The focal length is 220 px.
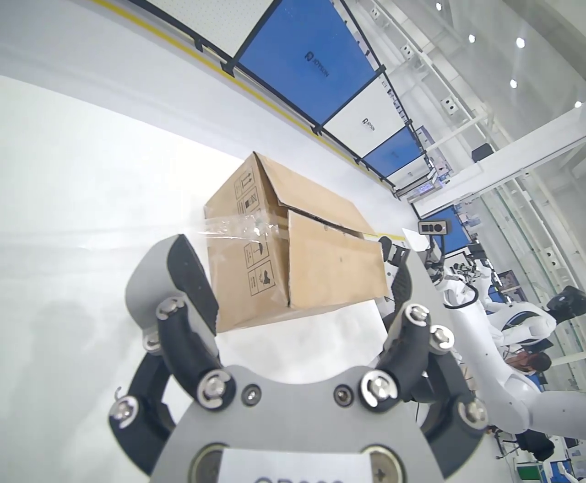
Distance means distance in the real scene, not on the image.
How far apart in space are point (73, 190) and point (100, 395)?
0.849 ft

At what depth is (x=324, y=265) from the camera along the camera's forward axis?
12.94 inches

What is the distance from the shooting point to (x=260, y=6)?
1.686 metres

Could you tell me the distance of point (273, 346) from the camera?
0.401 metres

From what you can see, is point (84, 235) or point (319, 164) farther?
point (319, 164)

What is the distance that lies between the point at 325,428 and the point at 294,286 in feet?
0.696

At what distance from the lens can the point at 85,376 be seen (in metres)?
0.215

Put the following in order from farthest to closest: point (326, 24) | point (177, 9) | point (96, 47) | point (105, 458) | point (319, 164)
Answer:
point (319, 164), point (326, 24), point (177, 9), point (96, 47), point (105, 458)

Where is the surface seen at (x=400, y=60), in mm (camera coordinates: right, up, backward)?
(2400, 4290, -4930)

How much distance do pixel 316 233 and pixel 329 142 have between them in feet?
11.742

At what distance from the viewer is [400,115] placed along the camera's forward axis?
3352mm

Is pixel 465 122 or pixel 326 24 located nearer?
pixel 326 24

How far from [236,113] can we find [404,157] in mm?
3851

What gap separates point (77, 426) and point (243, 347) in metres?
0.211

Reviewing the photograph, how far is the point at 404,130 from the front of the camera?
12.197 feet

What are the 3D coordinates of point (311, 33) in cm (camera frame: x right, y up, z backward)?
(11.5, 199.0, -199.1)

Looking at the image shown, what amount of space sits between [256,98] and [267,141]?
0.625 metres

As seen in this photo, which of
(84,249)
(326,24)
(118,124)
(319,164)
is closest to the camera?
(84,249)

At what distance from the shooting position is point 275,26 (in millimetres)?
1860

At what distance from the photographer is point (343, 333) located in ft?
1.866

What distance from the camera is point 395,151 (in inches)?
167.25

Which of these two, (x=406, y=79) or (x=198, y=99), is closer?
(x=198, y=99)

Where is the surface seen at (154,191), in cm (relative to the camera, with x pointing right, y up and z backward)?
(-24.5, 8.4, -36.2)
